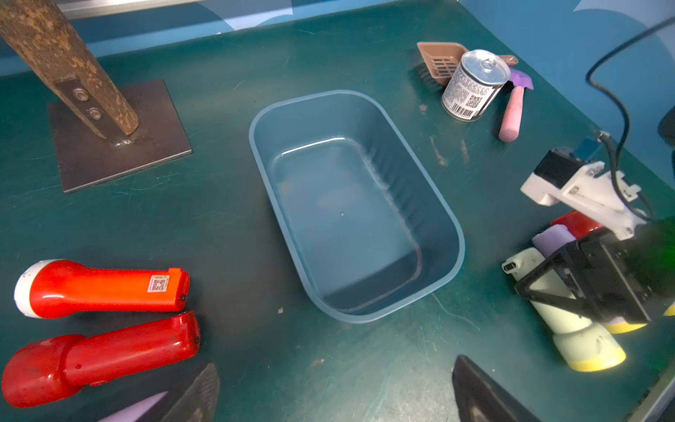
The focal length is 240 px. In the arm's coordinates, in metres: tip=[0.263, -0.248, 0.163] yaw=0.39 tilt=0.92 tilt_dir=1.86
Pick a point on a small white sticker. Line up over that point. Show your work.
Small white sticker: at (158, 286)
Spot straight below the gripper: (314, 350)
Offset right in the image ≈ -0.140 m
Offset up in the image ≈ 0.049 m
Image right, in the arm's axes = (cos(yaw), sin(yaw)) = (cos(0.39), sin(0.39)) = (0.925, 0.380)
Image up, in the arm's axes = (-sin(yaw), cos(yaw)) = (-0.380, 0.925)
Move = offset right · image right + offset up · image up = -0.140 · (0.925, 0.380) + 0.049 · (-0.380, 0.925) = (-0.148, -0.008) m
Goal = tip + move = (0.263, -0.248) + (-0.148, -0.008) = (0.115, -0.256) m
Distance to move = √((-0.148)² + (-0.008)²) = 0.148 m
Lined up to begin with (within 0.02 m)? 0.148 ≥ 0.02, so no
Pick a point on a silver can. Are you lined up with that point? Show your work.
Silver can: at (481, 75)
Spot straight below the gripper: (314, 350)
Offset right in the image ≈ 0.228 m
Offset up in the image ≈ 0.332 m
Image right, in the arm's axes = (cos(yaw), sin(yaw)) = (cos(0.39), sin(0.39)) = (0.925, 0.380)
Image up, in the arm's axes = (-sin(yaw), cos(yaw)) = (-0.380, 0.925)
Move = offset right · image right + offset up · image up = 0.228 · (0.925, 0.380) + 0.332 · (-0.380, 0.925) = (0.085, 0.394) m
Goal = tip + move = (0.263, -0.248) + (0.085, 0.394) = (0.348, 0.146) m
Distance to move = √(0.085² + 0.394²) = 0.403 m
Lined up (within 0.02 m)? 0.403 ≥ 0.02, so no
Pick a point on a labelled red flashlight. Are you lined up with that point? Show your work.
Labelled red flashlight: at (59, 287)
Spot straight below the gripper: (314, 350)
Offset right in the image ≈ -0.209 m
Offset up in the image ≈ 0.045 m
Image right, in the arm's axes = (cos(yaw), sin(yaw)) = (cos(0.39), sin(0.39)) = (0.925, 0.380)
Image up, in the arm's axes = (-sin(yaw), cos(yaw)) = (-0.380, 0.925)
Move = offset right · image right + offset up · image up = -0.209 · (0.925, 0.380) + 0.045 · (-0.380, 0.925) = (-0.210, -0.038) m
Goal = tip + move = (0.263, -0.248) + (-0.210, -0.038) = (0.053, -0.286) m
Distance to move = √((-0.210)² + (-0.038)²) = 0.213 m
Lined up (within 0.02 m)? 0.213 ≥ 0.02, so no
